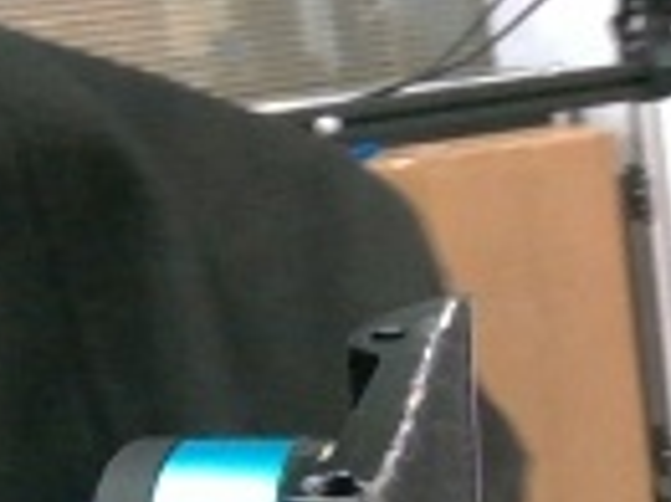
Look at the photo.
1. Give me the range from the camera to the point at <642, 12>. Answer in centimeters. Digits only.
117.0
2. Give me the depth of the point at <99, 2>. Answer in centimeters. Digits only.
263.4
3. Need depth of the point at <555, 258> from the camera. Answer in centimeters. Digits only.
198.3
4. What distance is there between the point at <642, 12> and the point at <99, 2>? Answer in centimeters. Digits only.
169.6
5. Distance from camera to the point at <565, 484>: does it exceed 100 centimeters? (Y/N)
Y.
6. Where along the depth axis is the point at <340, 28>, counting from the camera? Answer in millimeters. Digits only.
2717
